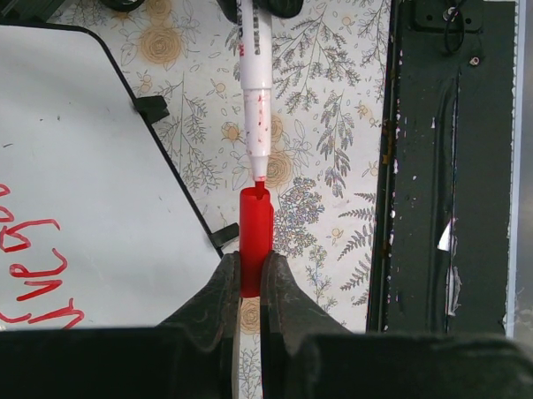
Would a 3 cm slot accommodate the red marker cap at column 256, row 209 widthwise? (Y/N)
Y

